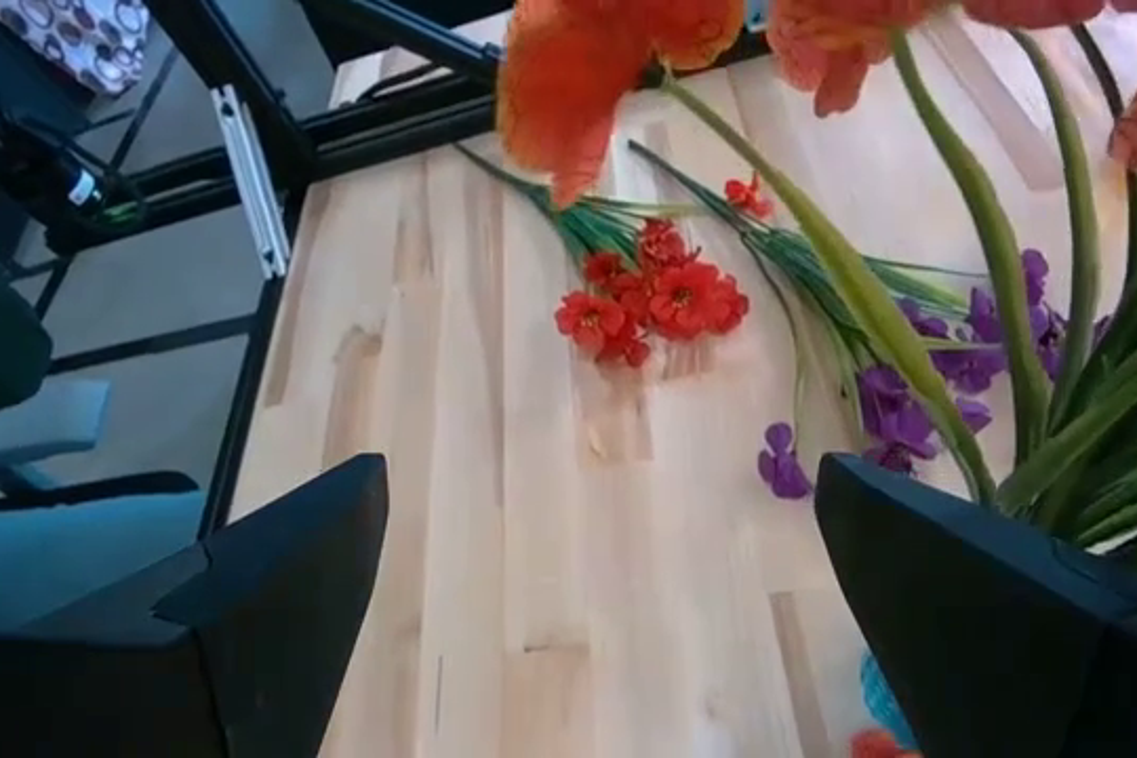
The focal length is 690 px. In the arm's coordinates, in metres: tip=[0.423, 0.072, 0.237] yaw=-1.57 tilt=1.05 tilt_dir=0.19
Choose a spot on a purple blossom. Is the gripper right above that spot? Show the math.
Purple blossom: pixel (780, 466)
Spot straight below the gripper: (754, 744)
Offset right in the picture ≈ 0.034 m
Offset up in the picture ≈ 0.121 m
Picture right, in the arm's axes = (cos(yaw), sin(yaw)) = (cos(-1.57), sin(-1.57)) = (0.001, -1.000)
Picture up, in the arm's axes = (-sin(yaw), cos(yaw)) = (1.000, 0.001)
Move = offset right × picture right + offset up × picture up = 0.034 × (0.001, -1.000) + 0.121 × (1.000, 0.001) = (0.121, -0.034) m
New position = tip + move = (0.423, 0.072) + (0.121, -0.034) = (0.544, 0.038) m
Distance to move = √(0.121² + (-0.034)²) = 0.126 m
Lined up (within 0.02 m)? 0.126 ≥ 0.02, so no
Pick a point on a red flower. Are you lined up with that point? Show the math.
Red flower: pixel (592, 318)
Spot straight below the gripper: (754, 744)
Offset right in the picture ≈ -0.051 m
Offset up in the picture ≈ 0.211 m
Picture right, in the arm's axes = (cos(yaw), sin(yaw)) = (cos(-1.57), sin(-1.57)) = (0.001, -1.000)
Picture up, in the arm's axes = (-sin(yaw), cos(yaw)) = (1.000, 0.001)
Move = offset right × picture right + offset up × picture up = -0.051 × (0.001, -1.000) + 0.211 × (1.000, 0.001) = (0.211, 0.051) m
New position = tip + move = (0.423, 0.072) + (0.211, 0.051) = (0.634, 0.123) m
Distance to move = √(0.211² + 0.051²) = 0.217 m
Lined up (within 0.02 m)? 0.217 ≥ 0.02, so no
